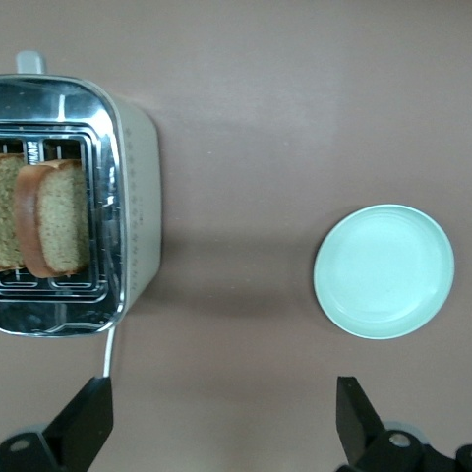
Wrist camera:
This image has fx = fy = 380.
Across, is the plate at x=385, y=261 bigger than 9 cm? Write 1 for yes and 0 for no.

1

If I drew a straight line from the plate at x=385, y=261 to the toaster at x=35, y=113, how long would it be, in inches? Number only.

18.3

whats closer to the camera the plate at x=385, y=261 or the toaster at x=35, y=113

toaster

